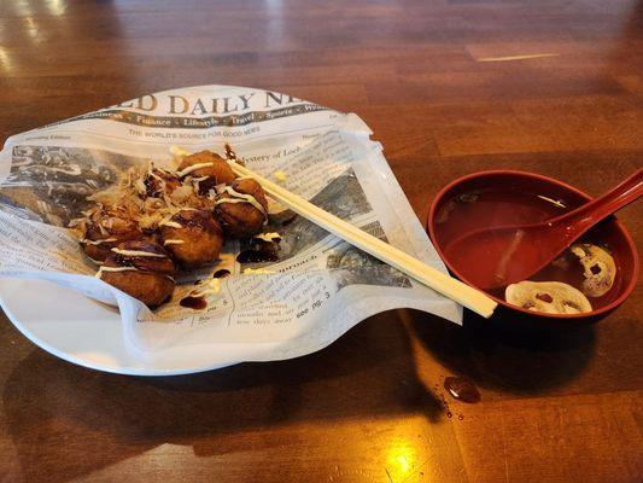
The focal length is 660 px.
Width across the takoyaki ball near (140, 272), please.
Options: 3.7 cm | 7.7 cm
3.7 cm
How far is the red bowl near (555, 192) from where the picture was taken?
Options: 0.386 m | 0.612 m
0.386 m
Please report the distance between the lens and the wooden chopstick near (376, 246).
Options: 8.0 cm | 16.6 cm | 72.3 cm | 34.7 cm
34.7 cm
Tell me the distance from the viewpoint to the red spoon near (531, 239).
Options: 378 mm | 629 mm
378 mm
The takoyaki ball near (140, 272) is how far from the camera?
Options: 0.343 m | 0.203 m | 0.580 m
0.343 m
